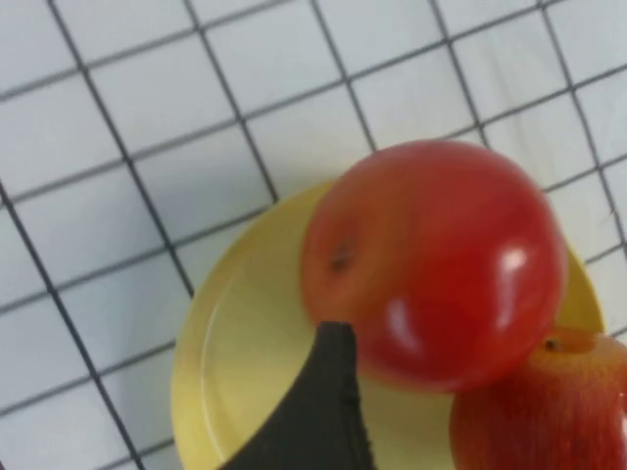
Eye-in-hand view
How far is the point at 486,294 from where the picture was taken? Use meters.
Around 0.168 m.

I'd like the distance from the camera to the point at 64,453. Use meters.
Around 0.240 m.

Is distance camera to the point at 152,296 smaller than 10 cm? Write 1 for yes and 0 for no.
0

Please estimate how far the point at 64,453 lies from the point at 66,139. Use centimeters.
Around 12.5 cm.

